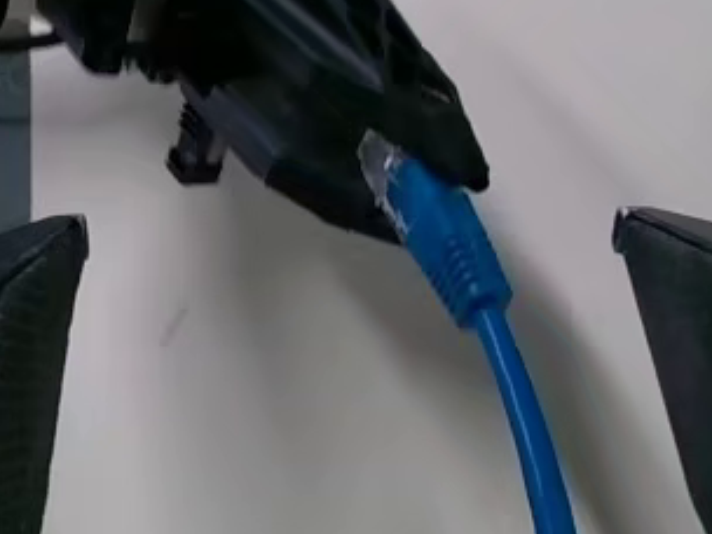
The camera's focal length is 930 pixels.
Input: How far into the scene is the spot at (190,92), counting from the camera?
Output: About 0.195 m.
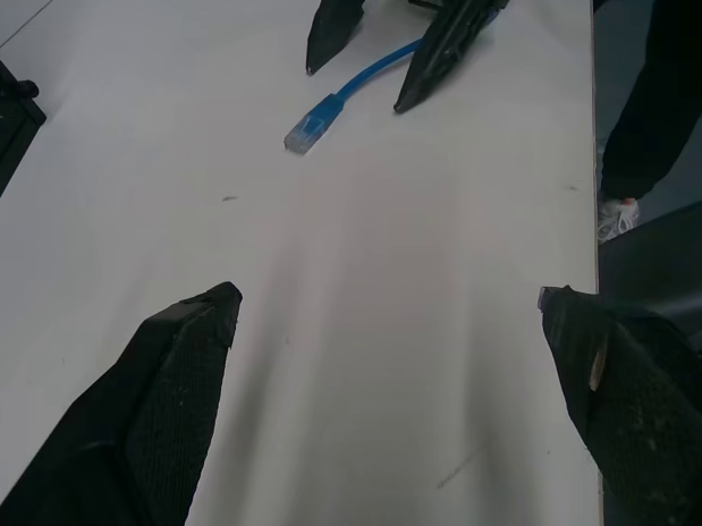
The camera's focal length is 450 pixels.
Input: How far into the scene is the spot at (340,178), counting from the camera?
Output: About 0.210 m.
